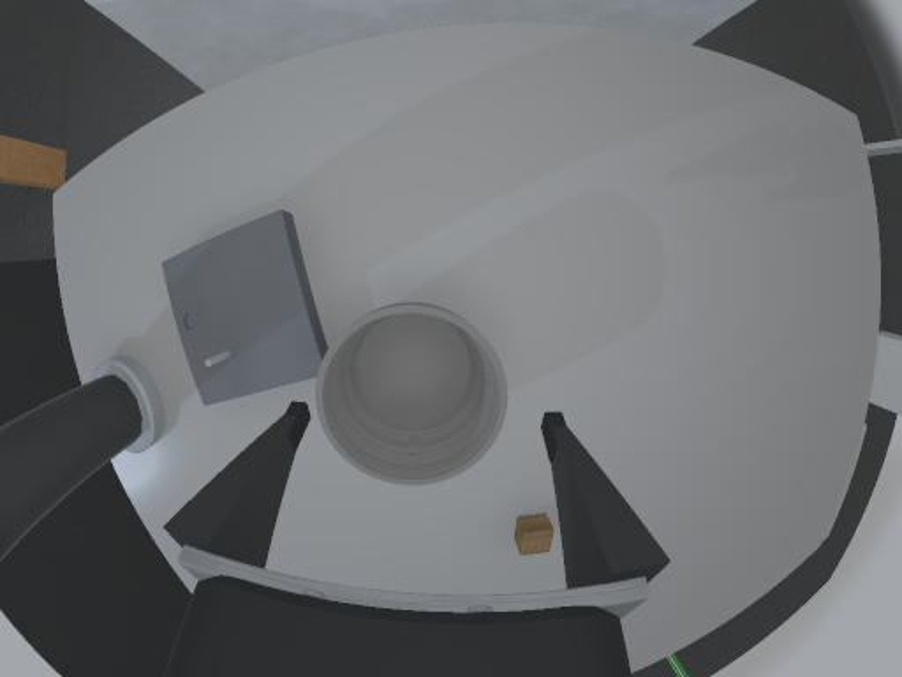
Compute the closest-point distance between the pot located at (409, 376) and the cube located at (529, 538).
approx. 11.4 centimeters
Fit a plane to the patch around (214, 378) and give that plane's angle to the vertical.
approx. 90 degrees
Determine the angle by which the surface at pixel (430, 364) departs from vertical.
approx. 90 degrees
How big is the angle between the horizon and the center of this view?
approx. 78 degrees
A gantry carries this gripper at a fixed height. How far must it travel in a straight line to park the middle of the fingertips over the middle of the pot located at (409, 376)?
approx. 1.5 centimeters
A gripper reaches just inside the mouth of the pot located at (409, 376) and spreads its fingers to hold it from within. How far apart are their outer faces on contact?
approx. 9.3 centimeters
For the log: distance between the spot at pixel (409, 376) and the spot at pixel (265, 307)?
approx. 11.1 centimeters
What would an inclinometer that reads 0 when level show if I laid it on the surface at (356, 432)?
approx. 86 degrees
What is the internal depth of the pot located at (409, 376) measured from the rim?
approx. 7.0 centimeters
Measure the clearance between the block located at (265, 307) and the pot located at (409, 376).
approx. 1.0 centimeters
